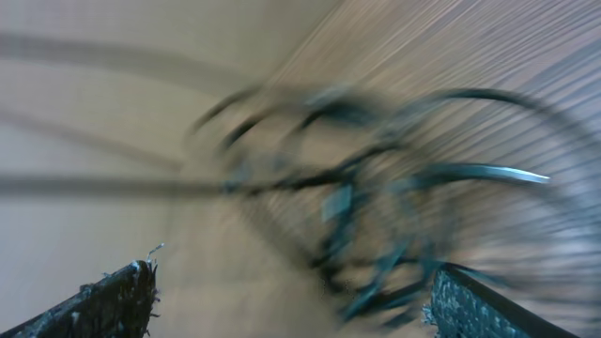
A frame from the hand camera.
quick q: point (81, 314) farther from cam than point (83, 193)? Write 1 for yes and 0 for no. 0
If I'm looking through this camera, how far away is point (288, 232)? 16.4 in
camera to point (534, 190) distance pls 7.9 in
